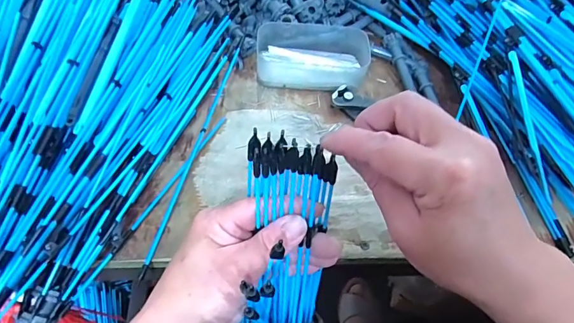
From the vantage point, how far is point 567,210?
380 millimetres

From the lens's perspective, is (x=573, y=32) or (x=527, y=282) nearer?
(x=527, y=282)

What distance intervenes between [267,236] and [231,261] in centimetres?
2.6

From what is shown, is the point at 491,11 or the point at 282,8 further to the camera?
the point at 282,8

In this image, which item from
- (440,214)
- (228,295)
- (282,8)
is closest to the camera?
(440,214)

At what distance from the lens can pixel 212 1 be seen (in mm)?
469

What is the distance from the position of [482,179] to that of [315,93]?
0.928ft

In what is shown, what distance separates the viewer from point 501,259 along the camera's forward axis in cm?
18.4

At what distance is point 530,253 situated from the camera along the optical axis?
19.0 centimetres

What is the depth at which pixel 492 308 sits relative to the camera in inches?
7.74

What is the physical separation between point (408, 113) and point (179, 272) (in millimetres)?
156

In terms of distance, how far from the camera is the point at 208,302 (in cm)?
23.4

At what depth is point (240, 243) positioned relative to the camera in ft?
0.83

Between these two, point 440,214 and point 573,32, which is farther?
point 573,32

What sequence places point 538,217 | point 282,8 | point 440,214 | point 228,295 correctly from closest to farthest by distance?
point 440,214
point 228,295
point 538,217
point 282,8

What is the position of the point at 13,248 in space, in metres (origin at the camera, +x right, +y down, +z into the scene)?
(-0.168, 0.053, 0.252)

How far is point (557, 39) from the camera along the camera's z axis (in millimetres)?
407

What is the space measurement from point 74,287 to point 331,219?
0.21m

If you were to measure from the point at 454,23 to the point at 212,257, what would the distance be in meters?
0.35

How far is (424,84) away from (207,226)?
30.5 cm

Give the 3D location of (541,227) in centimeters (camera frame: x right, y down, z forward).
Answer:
(23.0, 6.0, 37.0)

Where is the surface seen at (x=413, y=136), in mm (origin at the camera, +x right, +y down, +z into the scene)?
(63, -13, 205)

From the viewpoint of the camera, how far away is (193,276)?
23.8 cm
